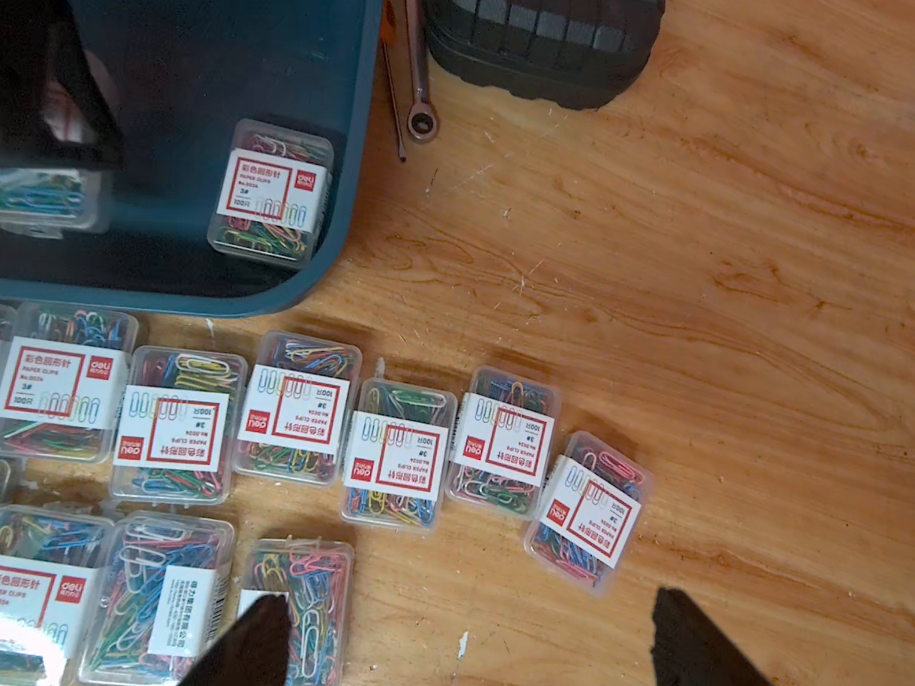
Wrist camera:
Prompt: Would sliding the rows at pixel [177, 425] a little leftward in the image bring it nearer to the wrench at pixel [414, 28]? Return JSON.
Response: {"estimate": "no"}

Prompt: In which direction, rightward or leftward from the camera, would a sideways sweep of the wrench at pixel [414, 28] bring it into contact with the rows at pixel [177, 425]? Return JSON.
Response: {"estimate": "leftward"}

